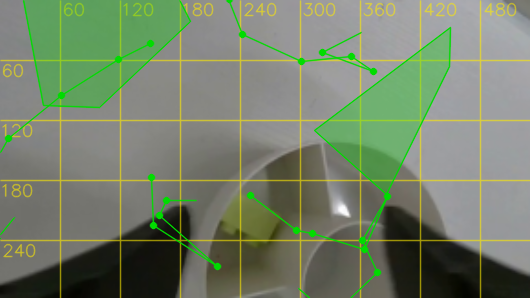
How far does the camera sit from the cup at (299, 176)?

I'd say 25 cm.

